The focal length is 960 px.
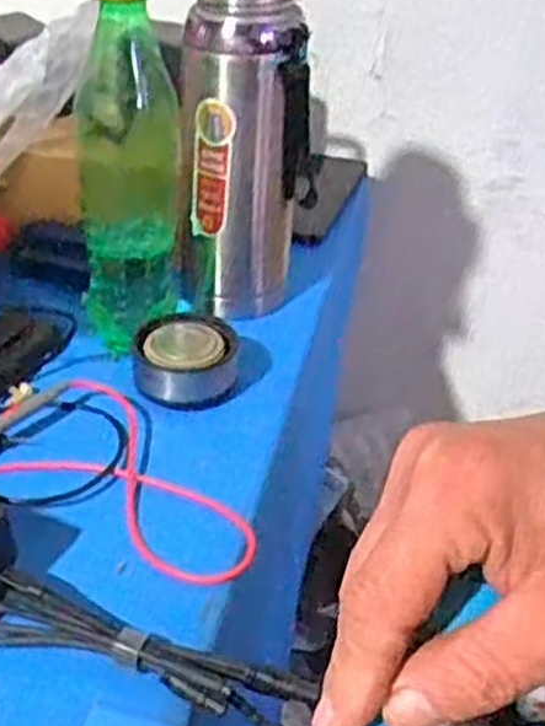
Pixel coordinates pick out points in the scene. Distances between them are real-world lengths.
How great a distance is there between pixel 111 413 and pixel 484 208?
0.509 metres

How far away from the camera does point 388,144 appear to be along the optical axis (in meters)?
0.932

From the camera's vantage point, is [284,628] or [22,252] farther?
[284,628]

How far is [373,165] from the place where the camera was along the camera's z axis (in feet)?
3.092

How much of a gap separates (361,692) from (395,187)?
74.8cm

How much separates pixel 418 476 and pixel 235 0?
0.424m

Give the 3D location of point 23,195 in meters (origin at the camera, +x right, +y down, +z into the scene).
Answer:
(-0.186, -0.122, 0.714)

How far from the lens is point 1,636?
0.432 m

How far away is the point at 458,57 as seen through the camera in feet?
2.981

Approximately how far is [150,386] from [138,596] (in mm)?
161

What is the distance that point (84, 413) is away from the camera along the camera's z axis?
0.588 meters

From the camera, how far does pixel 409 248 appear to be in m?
0.999

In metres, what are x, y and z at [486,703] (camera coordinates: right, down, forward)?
(0.056, 0.091, 0.254)

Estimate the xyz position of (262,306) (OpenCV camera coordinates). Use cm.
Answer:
(-0.9, -3.8, 69.8)

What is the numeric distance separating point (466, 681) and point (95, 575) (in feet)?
0.890

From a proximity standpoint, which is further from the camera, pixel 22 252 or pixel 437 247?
pixel 437 247

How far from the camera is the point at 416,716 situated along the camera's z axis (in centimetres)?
26.1

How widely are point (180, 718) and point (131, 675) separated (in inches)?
1.26

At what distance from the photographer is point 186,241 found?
696mm

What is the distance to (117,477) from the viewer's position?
1.762ft
